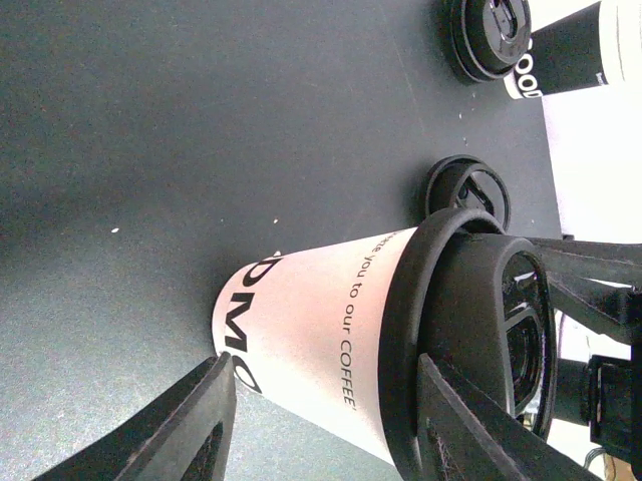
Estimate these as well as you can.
Which way should a virtual pan shift the view, right or left, so that the black lid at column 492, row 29 drifts toward the edge?
Options: left | right
Answer: left
If the photo were rotated 180 degrees, which side of the white paper cup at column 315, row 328 would the black lid be on, left or right?
Options: left | right
Answer: left
Would it be incorrect to say the black lid sits farther from the lens than the white paper cup?
Options: yes | no
Answer: no
Which fits the blank to make this false, farther from or closer to: 'the white paper cup is ___ the camera than the black lid'?
Options: farther from | closer to
Answer: farther from
Reading the photo row by row from the top, which of the white paper cup or the black lid would you reach first?
Options: the black lid | the white paper cup
Answer: the black lid
